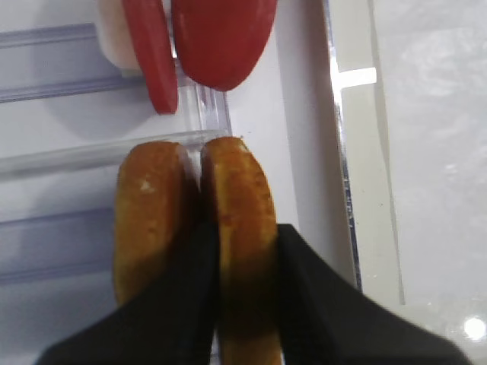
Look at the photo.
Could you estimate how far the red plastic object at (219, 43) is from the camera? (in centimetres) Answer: Its depth is about 15.3 cm.
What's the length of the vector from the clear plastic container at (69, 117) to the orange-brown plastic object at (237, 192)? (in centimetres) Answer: Estimated: 13.8 cm.
